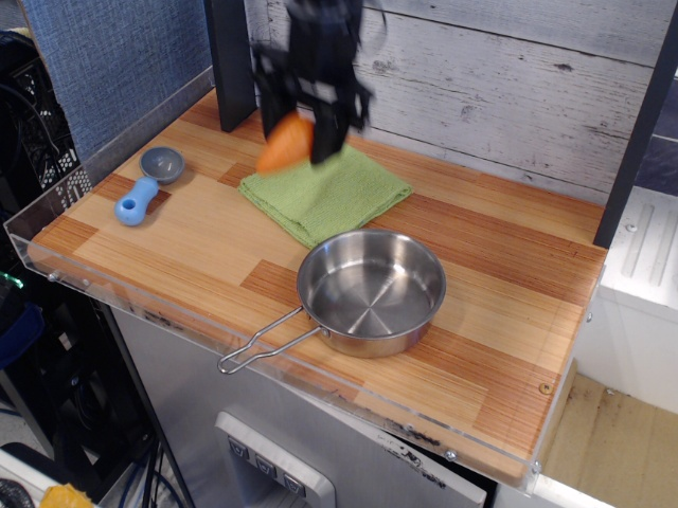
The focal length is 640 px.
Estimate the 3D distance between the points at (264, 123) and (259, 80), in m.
0.030
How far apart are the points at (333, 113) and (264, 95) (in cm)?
6.0
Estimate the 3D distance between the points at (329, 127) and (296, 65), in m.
0.046
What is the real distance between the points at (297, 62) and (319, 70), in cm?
1.7
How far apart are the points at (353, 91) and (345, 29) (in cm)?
4.3
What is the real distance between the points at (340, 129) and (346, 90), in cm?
3.3
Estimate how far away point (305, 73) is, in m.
0.423
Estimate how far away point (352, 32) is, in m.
0.428
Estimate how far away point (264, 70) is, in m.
0.459
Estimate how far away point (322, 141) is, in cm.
44.0
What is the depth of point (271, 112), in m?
0.457
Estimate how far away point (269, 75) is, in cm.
44.6
